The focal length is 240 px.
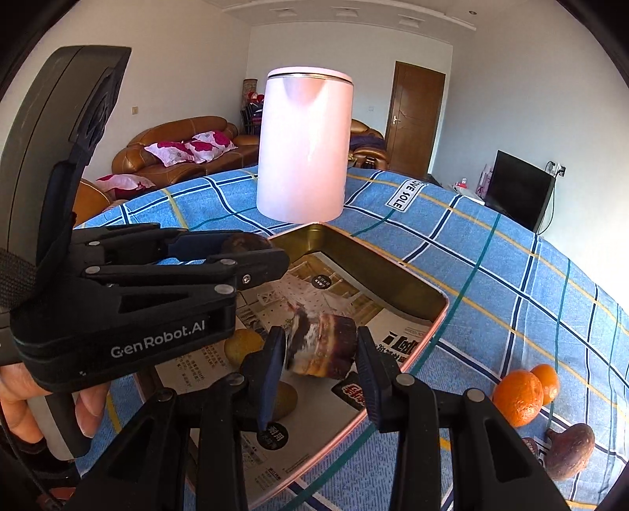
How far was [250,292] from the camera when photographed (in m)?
0.212

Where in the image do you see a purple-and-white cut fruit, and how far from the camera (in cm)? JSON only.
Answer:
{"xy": [320, 346], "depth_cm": 10.7}

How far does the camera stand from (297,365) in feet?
0.359

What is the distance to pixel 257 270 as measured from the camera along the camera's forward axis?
0.392ft

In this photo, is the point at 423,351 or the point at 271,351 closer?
the point at 271,351

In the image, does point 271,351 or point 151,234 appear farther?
point 151,234

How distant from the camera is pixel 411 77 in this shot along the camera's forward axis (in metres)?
2.885

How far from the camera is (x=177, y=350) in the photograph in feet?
0.207

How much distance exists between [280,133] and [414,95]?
171.15 inches

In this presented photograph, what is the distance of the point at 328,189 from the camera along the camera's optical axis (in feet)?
1.052

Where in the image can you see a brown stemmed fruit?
[570,452]

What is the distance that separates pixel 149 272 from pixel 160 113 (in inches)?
128.46

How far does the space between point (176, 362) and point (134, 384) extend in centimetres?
4.1

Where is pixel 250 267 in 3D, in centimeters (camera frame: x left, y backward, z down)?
(3.3, -11.6, -0.2)

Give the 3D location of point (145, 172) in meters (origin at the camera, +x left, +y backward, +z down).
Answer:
(1.470, -1.549, -0.838)

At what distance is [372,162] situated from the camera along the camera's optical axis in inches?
116.06

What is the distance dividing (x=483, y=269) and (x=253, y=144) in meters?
3.347

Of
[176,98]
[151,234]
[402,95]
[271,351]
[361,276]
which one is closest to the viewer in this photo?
[271,351]

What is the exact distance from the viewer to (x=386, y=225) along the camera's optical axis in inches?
13.51
